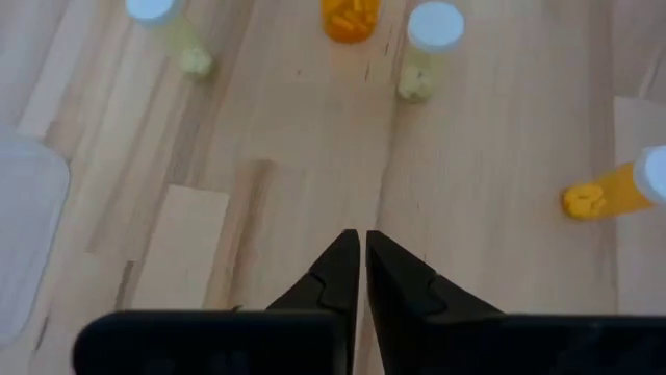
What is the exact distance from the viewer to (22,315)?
20.1cm

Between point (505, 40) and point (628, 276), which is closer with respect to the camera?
point (628, 276)

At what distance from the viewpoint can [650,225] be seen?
19.9 centimetres

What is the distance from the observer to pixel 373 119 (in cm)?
22.1

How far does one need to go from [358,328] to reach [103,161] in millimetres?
197

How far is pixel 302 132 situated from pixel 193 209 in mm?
85

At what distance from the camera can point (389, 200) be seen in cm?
20.9

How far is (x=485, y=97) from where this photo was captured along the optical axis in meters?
0.22

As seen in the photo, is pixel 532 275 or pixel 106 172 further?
pixel 106 172

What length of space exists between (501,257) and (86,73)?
30.5 cm

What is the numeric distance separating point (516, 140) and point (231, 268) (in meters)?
0.20

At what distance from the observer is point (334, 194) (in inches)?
8.30

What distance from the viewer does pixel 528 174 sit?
20.8cm

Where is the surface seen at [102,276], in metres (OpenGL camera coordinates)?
(-0.143, -0.053, -0.206)

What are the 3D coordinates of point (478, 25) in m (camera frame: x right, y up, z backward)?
(0.100, 0.115, -0.233)

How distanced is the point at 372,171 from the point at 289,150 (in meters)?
0.06

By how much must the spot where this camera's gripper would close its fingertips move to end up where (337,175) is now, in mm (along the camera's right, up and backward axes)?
(-9, 29, -104)

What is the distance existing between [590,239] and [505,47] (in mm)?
135

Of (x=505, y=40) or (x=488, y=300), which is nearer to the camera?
(x=488, y=300)

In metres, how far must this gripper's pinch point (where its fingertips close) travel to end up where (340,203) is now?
0.10

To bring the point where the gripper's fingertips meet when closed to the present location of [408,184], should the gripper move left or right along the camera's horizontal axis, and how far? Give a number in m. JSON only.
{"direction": "right", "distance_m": 0.035}

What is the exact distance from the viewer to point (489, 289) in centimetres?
19.5

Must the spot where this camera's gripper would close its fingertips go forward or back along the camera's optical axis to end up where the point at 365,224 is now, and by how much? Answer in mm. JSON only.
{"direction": "forward", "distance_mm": 96}

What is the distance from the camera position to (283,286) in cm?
20.0

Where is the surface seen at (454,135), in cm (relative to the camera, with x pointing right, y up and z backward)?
(7.6, 3.5, -21.6)
